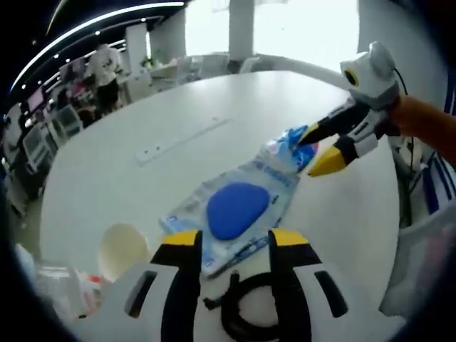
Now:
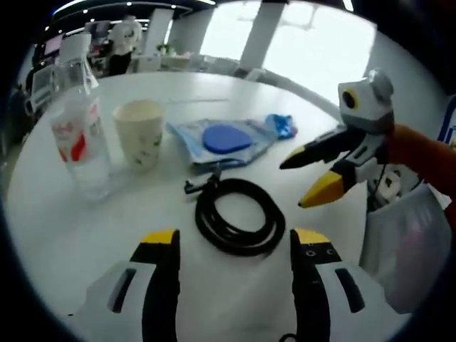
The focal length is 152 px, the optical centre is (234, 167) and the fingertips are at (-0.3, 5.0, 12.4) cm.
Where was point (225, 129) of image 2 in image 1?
[233, 191]
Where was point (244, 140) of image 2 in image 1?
[260, 201]
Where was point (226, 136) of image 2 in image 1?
[236, 205]
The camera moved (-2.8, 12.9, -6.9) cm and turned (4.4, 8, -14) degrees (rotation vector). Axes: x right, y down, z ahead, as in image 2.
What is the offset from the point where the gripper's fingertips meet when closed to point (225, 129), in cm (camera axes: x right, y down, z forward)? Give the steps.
Same point in image 1: (233, 191)
Lens distortion: small
With the camera's turn undone = (233, 191) rotated by (-4.4, -8, 14) degrees = (204, 200)
Shift in y = 200 - 129 = 71 px
Pixels from centre = 200 - 167 = 33 px
Depth = (focal length × move down - pixels from centre × move ahead) / shift = (152 × 12.9 - 33 × (-6.9)) / 71 = (1960.8 - (-227.7)) / 71 = 2188.5 / 71 = 30.8 cm
Right of the camera ≈ -1.8 cm
Down from the camera ≈ -8.0 cm
Offset = (right, down, depth) - fingertips = (-1.8, -8.0, 30.8) - (-0.3, 5.0, 12.4) = (-1.5, -13.0, 18.4) cm
Between the fingers? no
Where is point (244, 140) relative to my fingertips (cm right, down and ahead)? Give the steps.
Same point in image 1: (260, 201)
Lens distortion: small
With the camera's turn undone = (260, 201) rotated by (-4.4, -8, 14) degrees = (229, 216)
Shift in y = 216 - 140 = 76 px
Pixels from centre = 216 - 167 = 49 px
Depth = (focal length × move down - pixels from centre × move ahead) / shift = (152 × 12.9 - 49 × (-6.9)) / 76 = (1960.8 - (-338.1)) / 76 = 2298.9 / 76 = 30.2 cm
Right of the camera ≈ 2.2 cm
Down from the camera ≈ -5.5 cm
Offset = (right, down, depth) - fingertips = (2.2, -5.5, 30.2) - (-0.3, 5.0, 12.4) = (2.5, -10.5, 17.8) cm
Between the fingers? no
